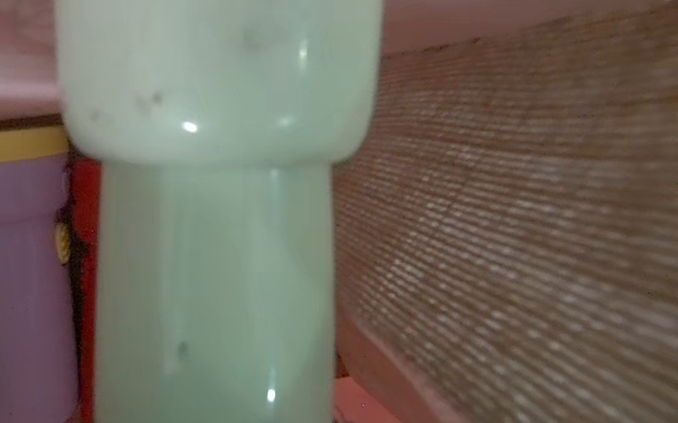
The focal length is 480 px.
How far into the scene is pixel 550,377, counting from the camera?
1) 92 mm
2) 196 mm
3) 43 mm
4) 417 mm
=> 1
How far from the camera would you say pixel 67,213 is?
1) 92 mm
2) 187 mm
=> 2
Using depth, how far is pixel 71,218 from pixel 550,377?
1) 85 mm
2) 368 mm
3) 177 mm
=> 3
